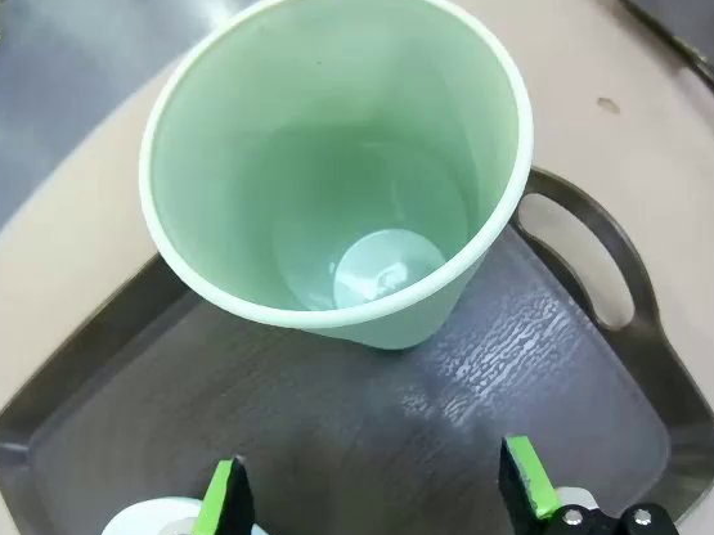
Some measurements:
* **the tall pale green plastic cup at <317, 167> depth from viewpoint:** 6.9 in
* **the surface at <685, 135> depth from viewpoint:** 10.7 in
* **the surface at <529, 283> depth from viewpoint:** 9.6 in
* **the surface at <79, 262> depth from viewpoint:** 10.3 in
* **the surface at <248, 419> depth from viewpoint:** 9.2 in
* **the surface at <34, 76> depth from viewpoint:** 58.4 in
* **the surface at <37, 516> camera distance:** 8.7 in
* **depth reading for the surface at <196, 349>:** 9.6 in
